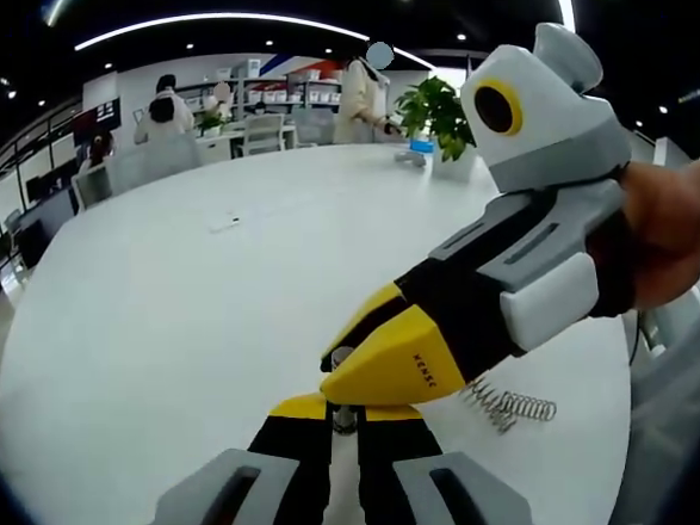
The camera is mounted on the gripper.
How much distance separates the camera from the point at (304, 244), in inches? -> I'd estimate 12.4in.
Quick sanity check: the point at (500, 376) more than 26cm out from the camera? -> No.
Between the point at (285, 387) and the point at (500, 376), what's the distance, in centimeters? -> Somewhere around 16.6cm.
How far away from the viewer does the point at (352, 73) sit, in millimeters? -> The depth is 1267mm.
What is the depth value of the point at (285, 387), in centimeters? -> Approximately 15.3cm.
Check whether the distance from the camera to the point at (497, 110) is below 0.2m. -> Yes.
